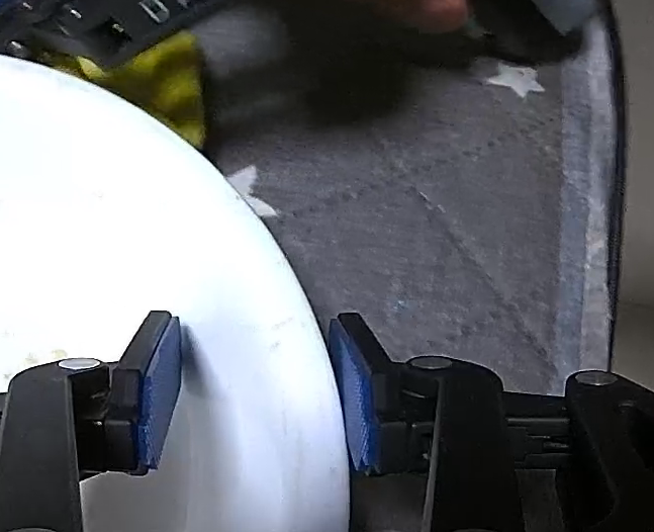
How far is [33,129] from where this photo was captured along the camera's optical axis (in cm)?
16.7

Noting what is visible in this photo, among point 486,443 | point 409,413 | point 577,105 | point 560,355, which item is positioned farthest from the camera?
point 577,105

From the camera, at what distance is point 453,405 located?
0.326 ft

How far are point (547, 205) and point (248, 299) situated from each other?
0.119m

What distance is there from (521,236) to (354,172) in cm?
5.3

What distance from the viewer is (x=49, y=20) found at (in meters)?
0.174

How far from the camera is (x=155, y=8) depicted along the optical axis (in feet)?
0.540

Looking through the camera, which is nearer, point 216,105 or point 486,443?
point 486,443

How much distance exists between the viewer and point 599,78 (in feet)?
0.886

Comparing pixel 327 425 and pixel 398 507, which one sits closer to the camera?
pixel 327 425

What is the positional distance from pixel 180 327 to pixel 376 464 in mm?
58

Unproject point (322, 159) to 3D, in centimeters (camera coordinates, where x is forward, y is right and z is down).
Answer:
(22.4, -0.1, -3.2)

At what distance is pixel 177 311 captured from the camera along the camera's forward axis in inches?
6.17

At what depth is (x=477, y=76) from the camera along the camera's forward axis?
257 millimetres

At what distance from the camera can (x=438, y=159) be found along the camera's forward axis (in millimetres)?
232

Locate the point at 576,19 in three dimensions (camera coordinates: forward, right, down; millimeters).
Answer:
(243, 88, -82)

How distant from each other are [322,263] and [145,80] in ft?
0.237

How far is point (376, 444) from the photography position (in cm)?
11.3

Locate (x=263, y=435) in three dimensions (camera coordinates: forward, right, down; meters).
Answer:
(0.136, -0.011, 0.031)

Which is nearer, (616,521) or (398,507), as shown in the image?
(616,521)

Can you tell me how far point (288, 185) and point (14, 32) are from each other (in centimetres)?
8.8

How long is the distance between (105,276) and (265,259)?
0.042 meters

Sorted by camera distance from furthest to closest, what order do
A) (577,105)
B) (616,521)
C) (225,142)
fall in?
(577,105), (225,142), (616,521)
